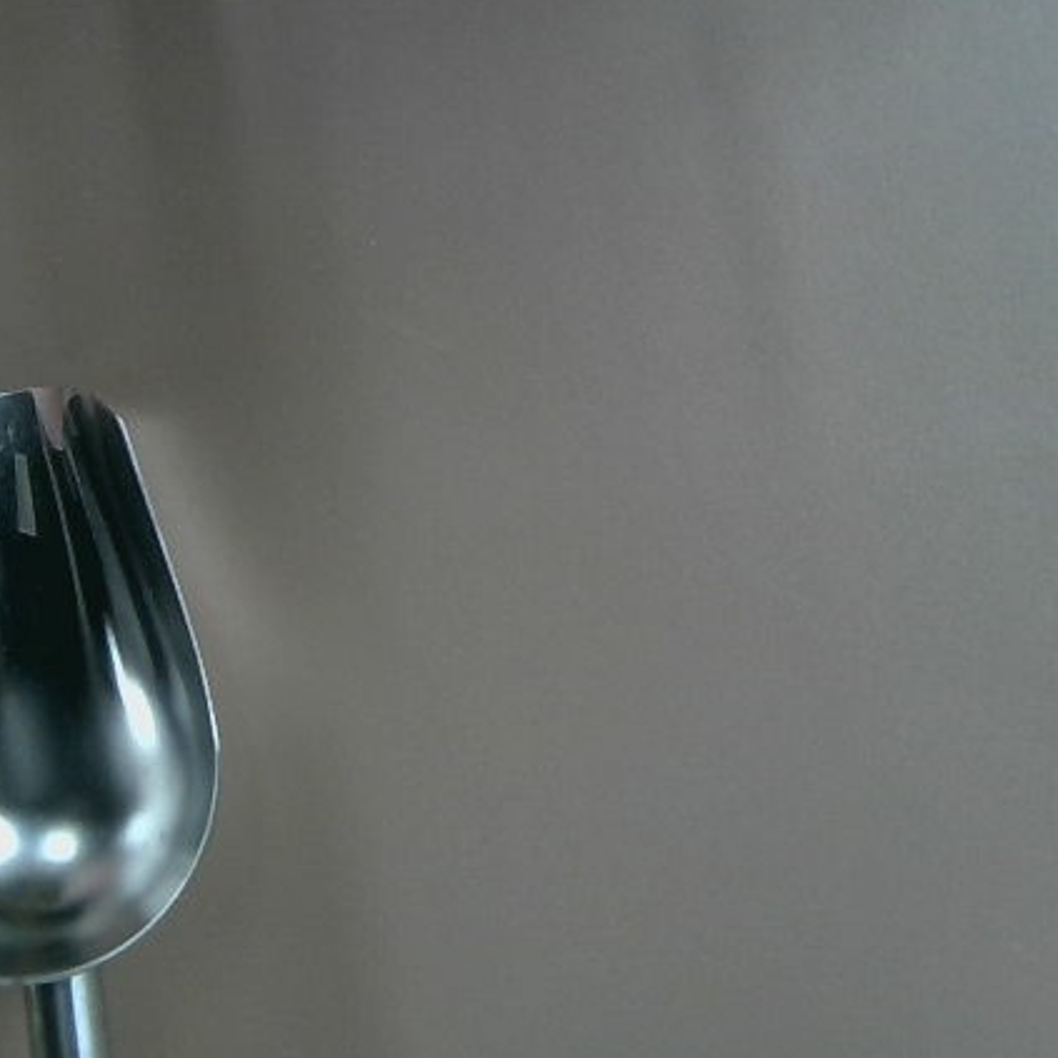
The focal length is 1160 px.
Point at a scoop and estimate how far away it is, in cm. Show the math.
Position in the image: (23, 691)
Edge pixels: (15, 983), (40, 390)
Size in pixels = √((40 - 15)² + (983 - 390)²) = 594 px
Actual size ≈ 14.9 cm
Distance = focal length · actual size / size in pixels = 1160 · 14.9 / 594 = 29.1 cm
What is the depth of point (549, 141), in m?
0.310
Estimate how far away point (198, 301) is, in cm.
31.6
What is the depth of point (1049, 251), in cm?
30.6
